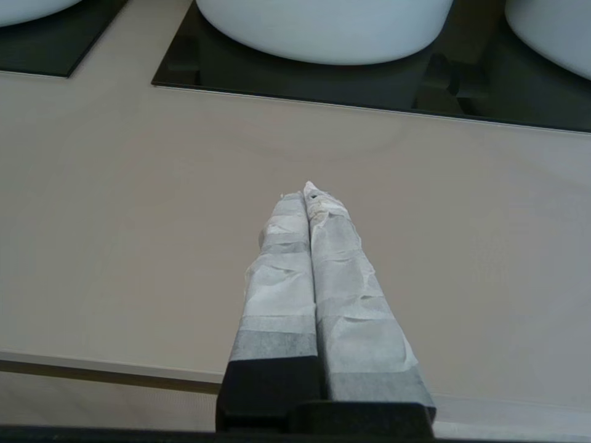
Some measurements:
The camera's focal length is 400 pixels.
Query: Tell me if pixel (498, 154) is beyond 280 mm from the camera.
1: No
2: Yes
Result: 2
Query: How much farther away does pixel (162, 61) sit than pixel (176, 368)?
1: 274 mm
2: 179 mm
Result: 2
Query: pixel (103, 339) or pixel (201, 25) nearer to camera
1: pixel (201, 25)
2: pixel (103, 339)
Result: 2
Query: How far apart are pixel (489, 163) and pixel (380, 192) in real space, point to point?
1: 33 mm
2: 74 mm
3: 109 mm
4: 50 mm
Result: 3
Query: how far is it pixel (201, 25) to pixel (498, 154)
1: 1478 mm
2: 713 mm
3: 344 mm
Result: 3
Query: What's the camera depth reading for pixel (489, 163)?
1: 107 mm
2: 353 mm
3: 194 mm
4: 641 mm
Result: 2
